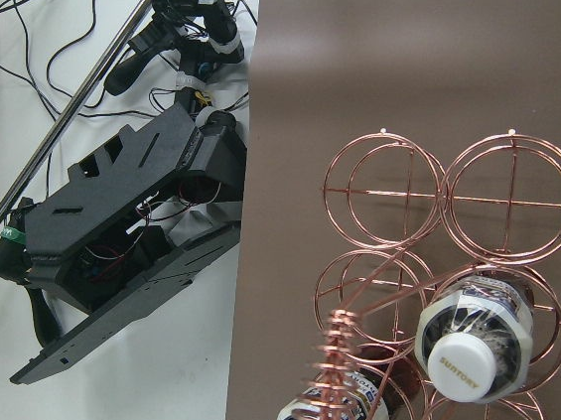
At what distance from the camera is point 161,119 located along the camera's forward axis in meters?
0.570

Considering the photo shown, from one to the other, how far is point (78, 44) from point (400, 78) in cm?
54.9

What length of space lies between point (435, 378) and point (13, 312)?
0.758m

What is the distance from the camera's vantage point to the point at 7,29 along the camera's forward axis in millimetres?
809

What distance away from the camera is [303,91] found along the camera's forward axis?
19.71 inches

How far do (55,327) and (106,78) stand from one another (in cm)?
40.1

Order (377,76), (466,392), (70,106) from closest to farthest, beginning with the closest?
(466,392), (377,76), (70,106)

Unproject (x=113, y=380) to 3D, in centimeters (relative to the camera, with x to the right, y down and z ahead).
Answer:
(-25.6, 26.3, 70.9)

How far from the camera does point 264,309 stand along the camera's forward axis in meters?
0.514

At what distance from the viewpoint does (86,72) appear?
746mm

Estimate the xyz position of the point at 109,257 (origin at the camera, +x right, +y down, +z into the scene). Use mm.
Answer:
(-220, 62, 597)

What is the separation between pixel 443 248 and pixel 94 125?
1.844 ft

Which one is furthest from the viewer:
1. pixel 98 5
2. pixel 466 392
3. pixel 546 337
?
pixel 98 5

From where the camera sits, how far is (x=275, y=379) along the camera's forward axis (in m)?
0.509

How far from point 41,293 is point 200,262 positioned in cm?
34.5

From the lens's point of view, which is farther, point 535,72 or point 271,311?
point 271,311

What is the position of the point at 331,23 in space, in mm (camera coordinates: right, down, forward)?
(54, -198, 491)

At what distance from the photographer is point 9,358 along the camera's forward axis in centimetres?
78.8

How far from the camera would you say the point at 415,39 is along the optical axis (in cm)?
45.9

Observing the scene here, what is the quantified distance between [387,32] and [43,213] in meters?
0.447

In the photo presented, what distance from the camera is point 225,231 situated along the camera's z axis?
1.713ft

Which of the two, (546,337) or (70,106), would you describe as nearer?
(546,337)

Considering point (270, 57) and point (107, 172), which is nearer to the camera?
point (270, 57)
